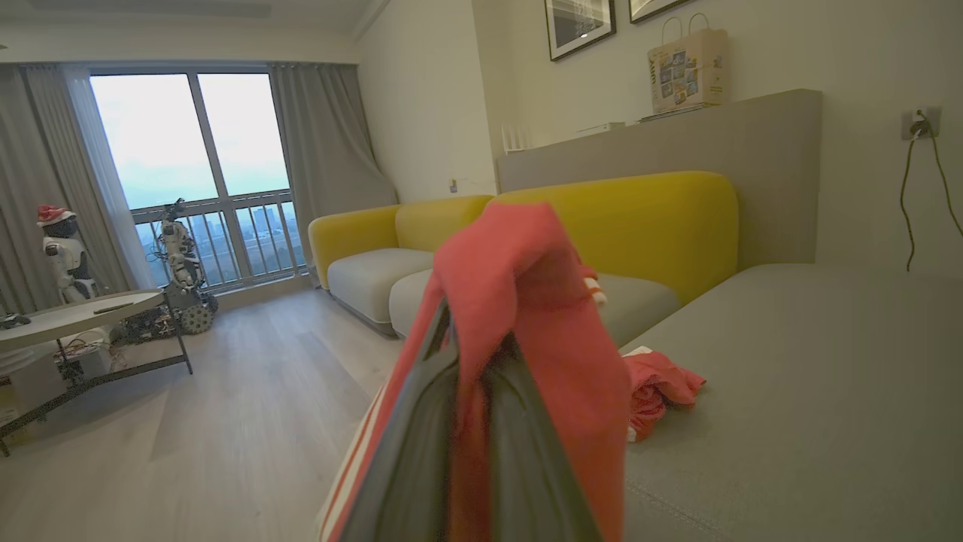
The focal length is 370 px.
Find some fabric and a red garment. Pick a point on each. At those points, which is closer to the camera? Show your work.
Fabric: at (339, 183), depth: about 346.8 cm
Red garment: at (663, 381), depth: about 48.7 cm
Depths: 48.7 < 346.8
Answer: red garment
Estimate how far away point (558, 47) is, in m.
2.094
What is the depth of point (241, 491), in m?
1.013
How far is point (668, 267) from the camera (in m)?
1.208
